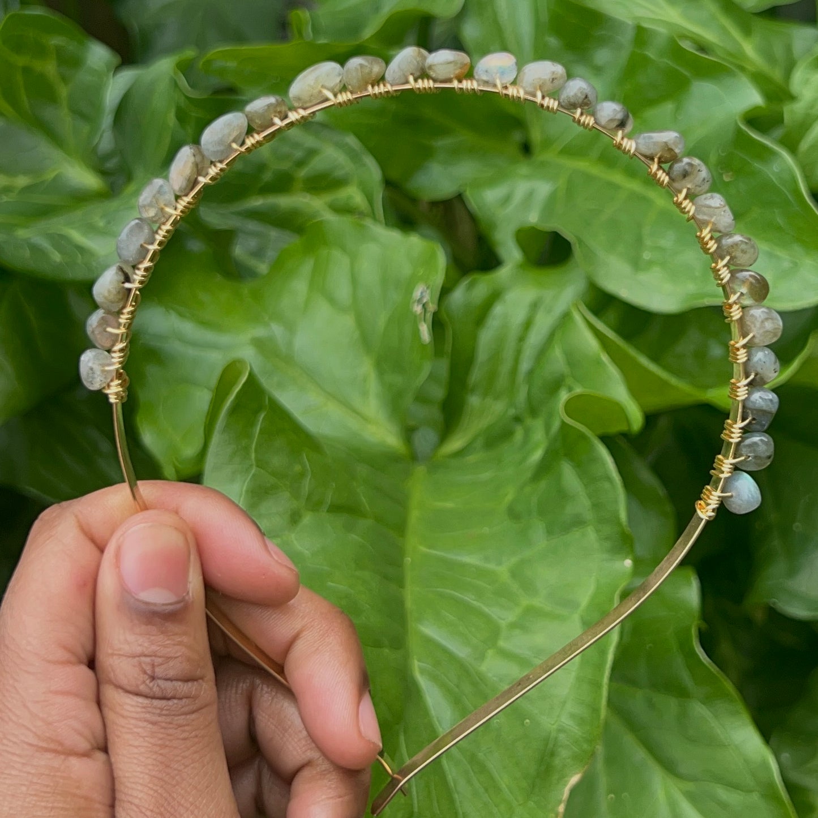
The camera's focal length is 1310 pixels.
the surface at (359, 309) camera depth: 11.4 inches.
the gray stone bead near (316, 84) depth (from camera): 10.1 inches.
estimated 3D distance, the surface at (170, 450) to the gray stone bead near (316, 84): 3.3 inches.
sensor-to-surface at (149, 401) distance: 11.3 inches.
the surface at (440, 151) observed depth: 12.6 inches.
est. distance the surface at (440, 151) to the surface at (359, 309): 2.1 inches.
